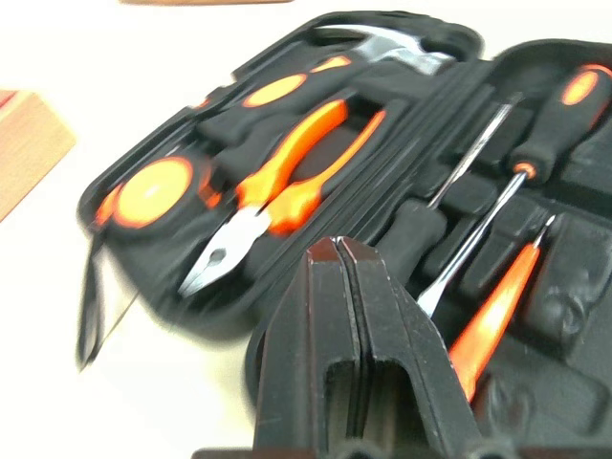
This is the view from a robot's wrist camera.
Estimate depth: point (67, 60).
About 0.413 m.
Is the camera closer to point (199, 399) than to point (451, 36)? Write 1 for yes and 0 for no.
1
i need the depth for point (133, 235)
About 0.181 m.
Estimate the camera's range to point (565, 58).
About 0.203 m.
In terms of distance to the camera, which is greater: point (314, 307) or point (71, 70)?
Point (71, 70).
